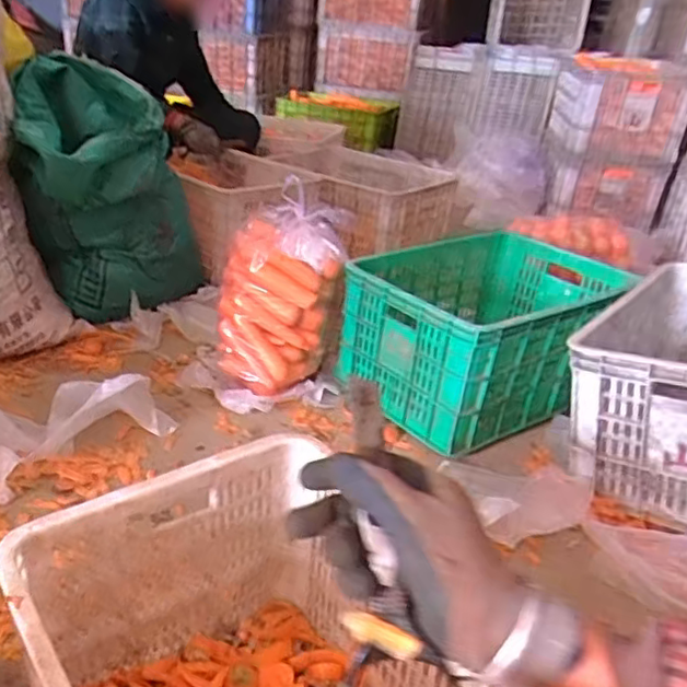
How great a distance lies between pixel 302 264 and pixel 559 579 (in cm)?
67.8

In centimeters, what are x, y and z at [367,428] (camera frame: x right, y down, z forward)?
(1.3, 5.4, 42.6)

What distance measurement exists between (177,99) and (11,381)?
4.482ft

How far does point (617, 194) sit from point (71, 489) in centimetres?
203.5

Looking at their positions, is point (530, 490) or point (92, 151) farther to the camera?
point (92, 151)

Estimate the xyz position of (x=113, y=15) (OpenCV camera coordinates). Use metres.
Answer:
(-0.651, -0.921, 1.857)

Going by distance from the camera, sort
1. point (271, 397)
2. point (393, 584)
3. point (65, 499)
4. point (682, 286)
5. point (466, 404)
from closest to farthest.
point (393, 584)
point (65, 499)
point (466, 404)
point (271, 397)
point (682, 286)

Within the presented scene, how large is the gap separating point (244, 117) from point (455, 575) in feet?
7.527

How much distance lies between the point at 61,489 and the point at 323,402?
52.8 centimetres

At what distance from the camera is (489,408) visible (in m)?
1.245

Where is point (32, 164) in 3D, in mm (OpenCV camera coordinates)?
(-631, -363, 1305)

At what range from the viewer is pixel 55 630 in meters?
0.664

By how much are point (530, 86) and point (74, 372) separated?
2.063 meters

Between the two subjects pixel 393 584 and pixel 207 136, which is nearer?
pixel 393 584

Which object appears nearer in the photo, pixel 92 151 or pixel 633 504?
pixel 633 504

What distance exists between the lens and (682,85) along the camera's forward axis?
87.17 inches

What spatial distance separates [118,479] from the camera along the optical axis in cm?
106.7

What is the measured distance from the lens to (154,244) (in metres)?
1.521

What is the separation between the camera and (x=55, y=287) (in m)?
1.468

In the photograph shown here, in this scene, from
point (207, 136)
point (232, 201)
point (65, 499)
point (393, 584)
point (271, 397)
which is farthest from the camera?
point (207, 136)

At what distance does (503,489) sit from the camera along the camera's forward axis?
1160 millimetres

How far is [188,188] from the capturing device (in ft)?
5.431

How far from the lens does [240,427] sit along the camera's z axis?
4.006ft
